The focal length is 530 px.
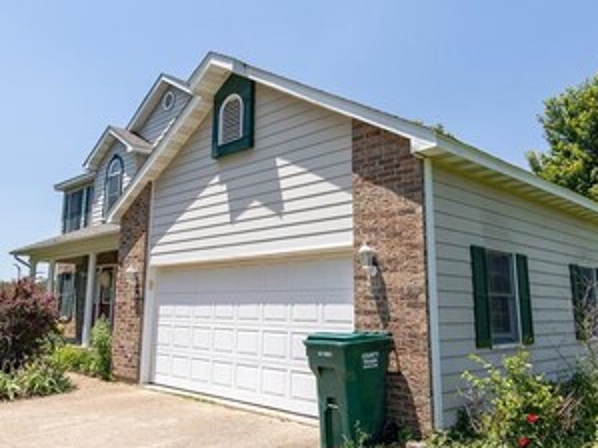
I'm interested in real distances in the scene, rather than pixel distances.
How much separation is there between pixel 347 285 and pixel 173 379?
14.8ft

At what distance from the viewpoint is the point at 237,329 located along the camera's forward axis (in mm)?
9006

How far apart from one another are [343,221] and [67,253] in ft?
43.6

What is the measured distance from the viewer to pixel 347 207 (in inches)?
289

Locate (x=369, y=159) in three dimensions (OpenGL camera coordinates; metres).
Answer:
(0.93, 0.89, -7.12)

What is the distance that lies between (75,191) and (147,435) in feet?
50.6

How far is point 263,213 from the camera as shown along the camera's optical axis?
8.46 metres

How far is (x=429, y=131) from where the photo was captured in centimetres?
647

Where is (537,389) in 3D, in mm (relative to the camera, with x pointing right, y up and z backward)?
(2570, -1764, -5969)

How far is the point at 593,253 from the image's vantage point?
1159cm

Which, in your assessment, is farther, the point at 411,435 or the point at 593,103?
the point at 593,103

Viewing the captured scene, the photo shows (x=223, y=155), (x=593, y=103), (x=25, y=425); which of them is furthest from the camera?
(x=593, y=103)

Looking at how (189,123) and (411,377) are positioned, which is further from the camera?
(189,123)

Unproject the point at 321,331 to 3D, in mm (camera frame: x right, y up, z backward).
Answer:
(306, -1504, -7754)

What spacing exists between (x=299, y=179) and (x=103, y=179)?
40.7 feet

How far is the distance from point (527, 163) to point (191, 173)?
1929 centimetres

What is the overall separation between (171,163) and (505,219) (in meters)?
6.17

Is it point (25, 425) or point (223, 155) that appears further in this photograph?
point (223, 155)

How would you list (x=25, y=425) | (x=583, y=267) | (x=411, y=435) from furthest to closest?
1. (x=583, y=267)
2. (x=25, y=425)
3. (x=411, y=435)

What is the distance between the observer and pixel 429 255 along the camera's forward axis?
6525mm

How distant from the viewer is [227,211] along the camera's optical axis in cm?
909

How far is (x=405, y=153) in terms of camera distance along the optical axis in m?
6.74

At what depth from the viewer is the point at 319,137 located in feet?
25.4
